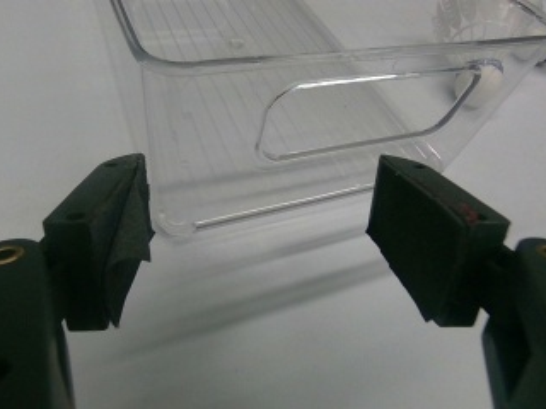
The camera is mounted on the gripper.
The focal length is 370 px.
Please give distance of point x=292, y=208 from point x=517, y=162. Report lengths in mm. Answer in JSON.

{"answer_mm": 147}

point x=374, y=302 vs point x=103, y=79, which is further away
Answer in JSON.

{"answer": "point x=103, y=79"}

the depth at point x=239, y=222? Report lengths in mm. Answer in JSON.

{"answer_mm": 162}

